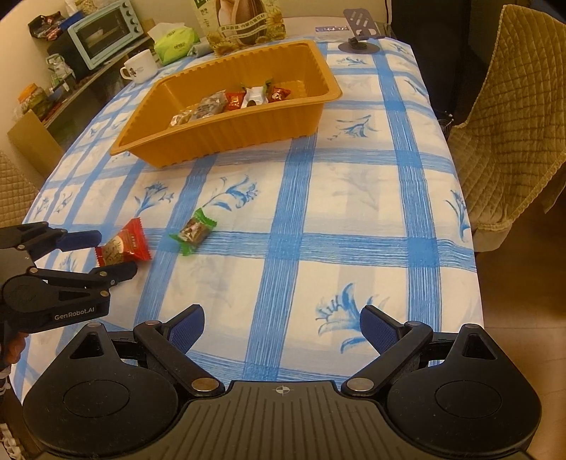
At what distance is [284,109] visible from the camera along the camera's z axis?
242 millimetres

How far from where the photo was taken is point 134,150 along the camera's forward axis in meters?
0.270

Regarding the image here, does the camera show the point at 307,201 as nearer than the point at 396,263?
No

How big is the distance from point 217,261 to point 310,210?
0.096m

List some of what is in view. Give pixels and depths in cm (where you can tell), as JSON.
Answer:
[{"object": "red snack packet", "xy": [121, 246], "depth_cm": 22.7}, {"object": "orange tray", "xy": [225, 132], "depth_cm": 27.0}, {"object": "small green-wrapped candy", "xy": [194, 232], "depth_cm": 23.5}, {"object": "toaster oven", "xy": [103, 33]}]

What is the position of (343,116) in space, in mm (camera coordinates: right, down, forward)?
(78, -163, 303)

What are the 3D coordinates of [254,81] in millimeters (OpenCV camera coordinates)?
(-45, -267, 371)

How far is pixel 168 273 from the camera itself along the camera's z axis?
9.28 inches

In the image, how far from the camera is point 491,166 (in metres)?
0.591

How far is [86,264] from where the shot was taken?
26.6 cm

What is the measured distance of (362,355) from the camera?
6.75 inches

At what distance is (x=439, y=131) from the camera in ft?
0.898

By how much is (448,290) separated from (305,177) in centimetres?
17.1

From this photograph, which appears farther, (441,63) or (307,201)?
(441,63)

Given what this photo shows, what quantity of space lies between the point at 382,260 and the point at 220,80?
0.373m

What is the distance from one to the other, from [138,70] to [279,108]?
60.5 cm

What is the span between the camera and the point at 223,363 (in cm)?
18.6

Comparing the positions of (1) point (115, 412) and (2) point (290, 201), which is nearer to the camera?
(1) point (115, 412)
